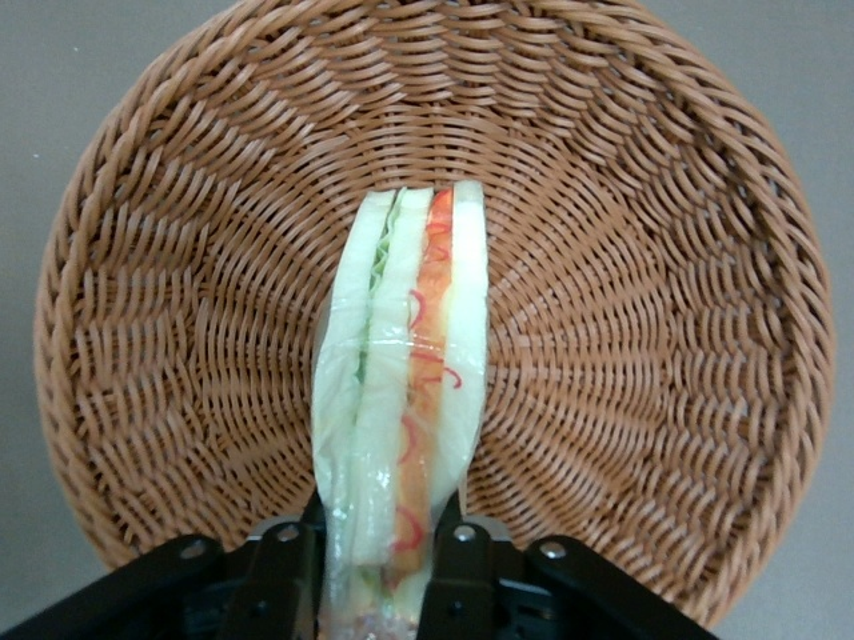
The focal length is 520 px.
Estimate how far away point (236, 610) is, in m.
0.086
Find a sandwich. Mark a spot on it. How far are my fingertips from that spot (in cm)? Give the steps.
Where the fingertips would meet: pixel (392, 492), depth ≈ 16.3 cm
Sandwich: pixel (400, 414), depth ≈ 14.2 cm
Forward = object depth - fingertip depth = 14.2 - 16.3 = -2.1 cm
Right of the fingertips ≈ 0.4 cm
Down from the fingertips ≈ -2.9 cm
Total distance = √(forward² + right² + down²) = √((-2.1)² + 0.4² + (-2.9)²) = 3.6 cm
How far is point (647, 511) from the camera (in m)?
0.227
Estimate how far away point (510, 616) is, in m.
0.106
